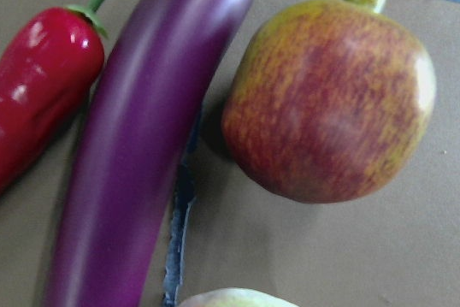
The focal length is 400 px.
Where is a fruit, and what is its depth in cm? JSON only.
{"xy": [330, 103], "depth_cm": 12.2}
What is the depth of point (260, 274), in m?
0.190
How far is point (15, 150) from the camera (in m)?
0.155
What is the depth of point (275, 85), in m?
0.129
